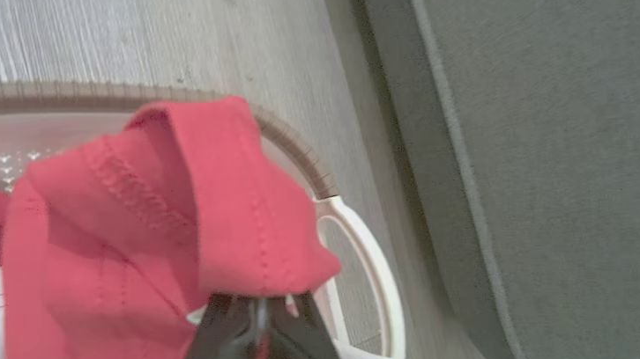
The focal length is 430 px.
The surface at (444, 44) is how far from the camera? Somewhere near 34 cm.
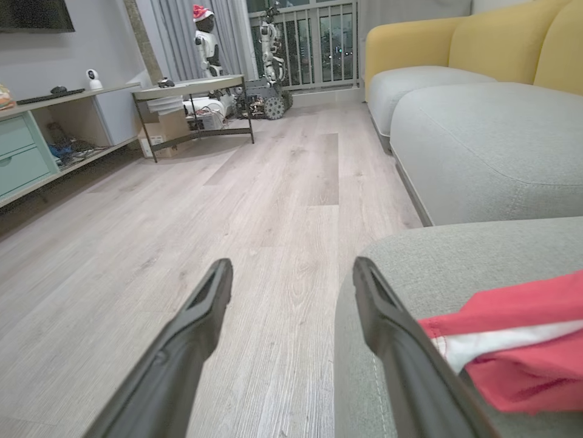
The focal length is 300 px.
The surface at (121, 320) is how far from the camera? Somewhere near 81 cm.
